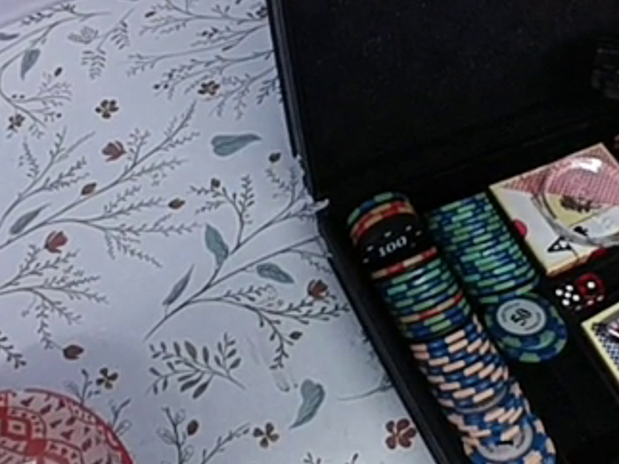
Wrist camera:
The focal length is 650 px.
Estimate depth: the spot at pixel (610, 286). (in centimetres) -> It's about 34.8 centimetres away.
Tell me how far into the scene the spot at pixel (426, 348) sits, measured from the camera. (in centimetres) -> Approximately 31.3 centimetres.
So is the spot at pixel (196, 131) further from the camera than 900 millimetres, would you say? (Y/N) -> N
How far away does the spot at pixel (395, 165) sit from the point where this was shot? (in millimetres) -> The depth is 363 millimetres.
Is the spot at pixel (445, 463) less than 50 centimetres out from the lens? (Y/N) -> Y
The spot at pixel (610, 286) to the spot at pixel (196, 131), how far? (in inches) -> 11.0 inches or so.
